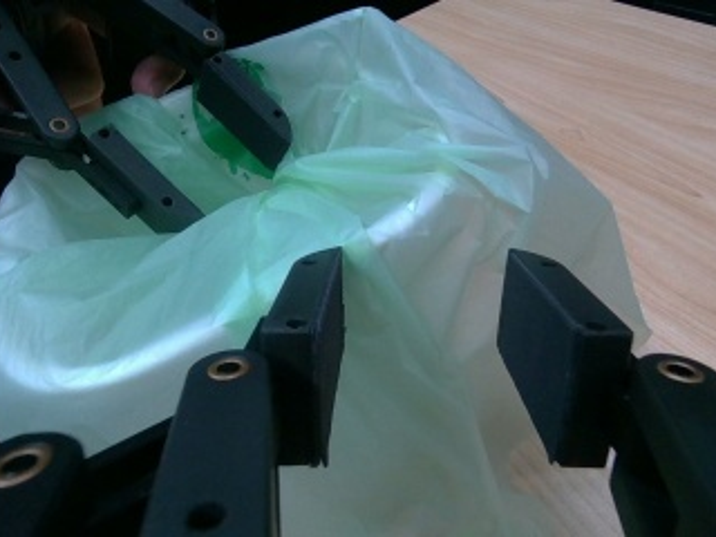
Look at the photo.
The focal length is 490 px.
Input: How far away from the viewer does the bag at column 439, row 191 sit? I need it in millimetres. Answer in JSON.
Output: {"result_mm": 118}
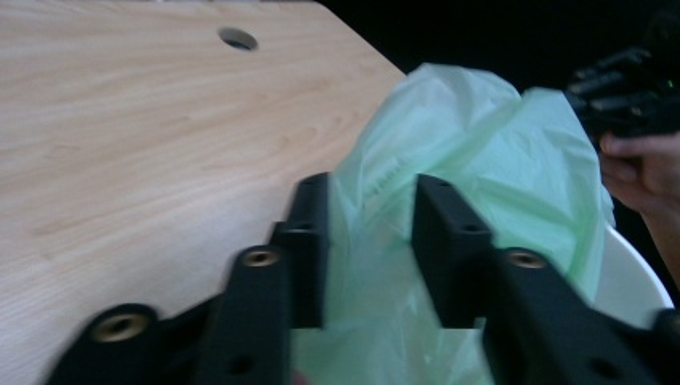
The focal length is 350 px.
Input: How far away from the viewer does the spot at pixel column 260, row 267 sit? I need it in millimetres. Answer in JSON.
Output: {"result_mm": 68}
